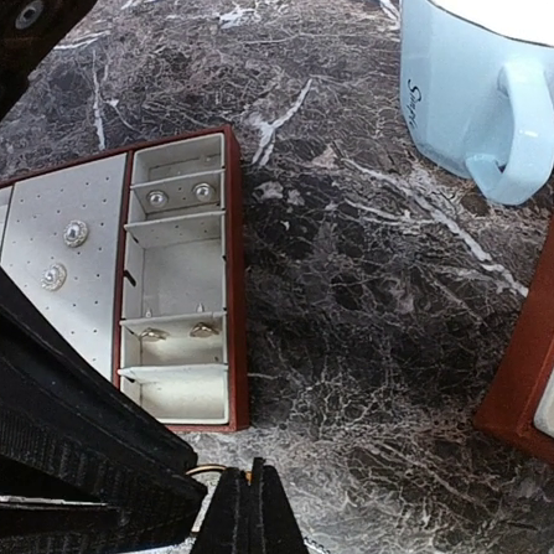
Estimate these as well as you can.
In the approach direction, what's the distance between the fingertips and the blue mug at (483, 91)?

~80 millimeters

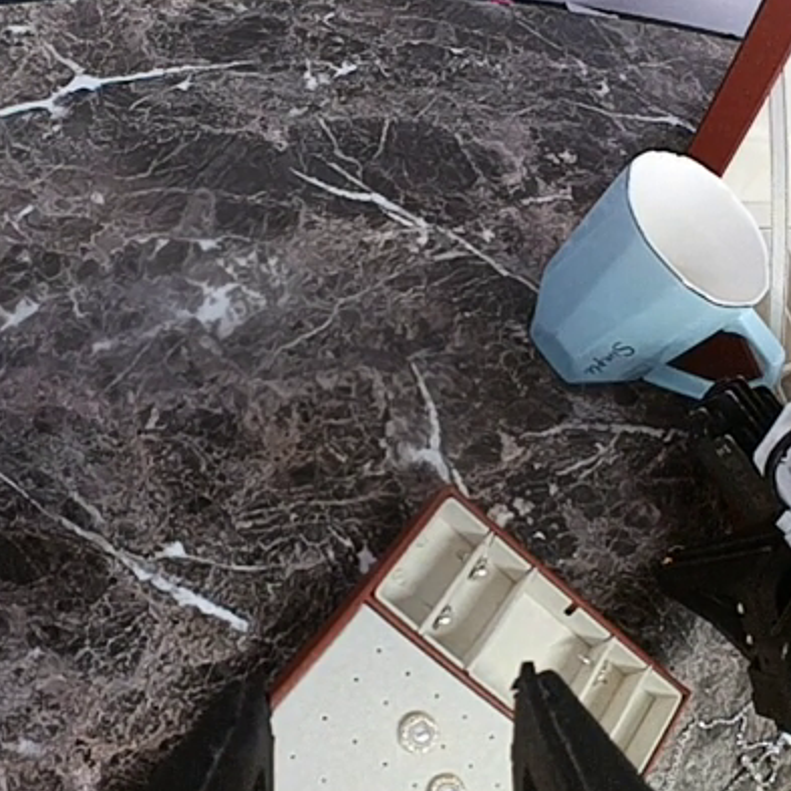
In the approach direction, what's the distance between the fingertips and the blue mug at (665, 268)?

~182 millimeters

